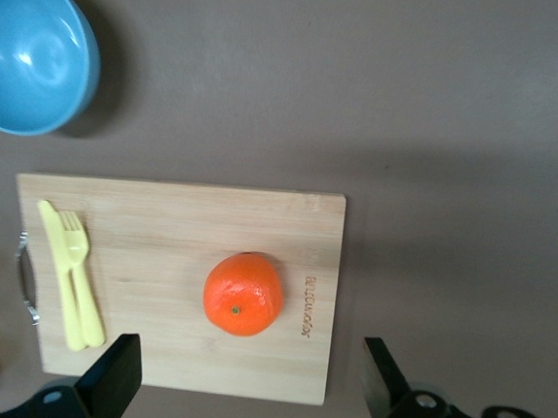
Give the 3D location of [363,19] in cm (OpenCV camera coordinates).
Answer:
(7.4, -16.5, 33.0)

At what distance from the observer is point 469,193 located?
35.9 cm

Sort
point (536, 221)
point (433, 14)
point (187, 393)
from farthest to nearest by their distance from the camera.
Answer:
point (187, 393)
point (536, 221)
point (433, 14)

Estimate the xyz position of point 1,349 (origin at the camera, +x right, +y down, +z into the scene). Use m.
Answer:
(-0.336, 0.170, 0.445)

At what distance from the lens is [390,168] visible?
0.358 m

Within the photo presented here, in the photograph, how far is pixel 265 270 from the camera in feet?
1.143

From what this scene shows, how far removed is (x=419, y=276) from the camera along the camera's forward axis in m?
0.382

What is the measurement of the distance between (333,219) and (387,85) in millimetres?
132

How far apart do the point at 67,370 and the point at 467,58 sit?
21.07 inches

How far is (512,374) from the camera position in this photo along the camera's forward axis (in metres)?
0.400

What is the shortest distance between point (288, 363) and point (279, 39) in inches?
12.91

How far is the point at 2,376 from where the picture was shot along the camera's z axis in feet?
1.490

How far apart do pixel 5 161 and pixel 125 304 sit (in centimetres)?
19.4

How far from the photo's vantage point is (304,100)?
1.147 ft

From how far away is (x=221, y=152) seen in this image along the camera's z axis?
0.367 m

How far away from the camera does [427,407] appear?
10.1 centimetres

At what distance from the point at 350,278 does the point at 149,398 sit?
28.2cm

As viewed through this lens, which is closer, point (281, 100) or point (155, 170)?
point (281, 100)

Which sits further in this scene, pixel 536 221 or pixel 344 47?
pixel 536 221

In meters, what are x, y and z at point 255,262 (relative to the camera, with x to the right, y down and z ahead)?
(-0.022, 0.050, 0.353)

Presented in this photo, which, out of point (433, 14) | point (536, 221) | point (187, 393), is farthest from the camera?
point (187, 393)

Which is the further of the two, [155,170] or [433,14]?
[155,170]

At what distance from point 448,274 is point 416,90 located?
0.603 ft
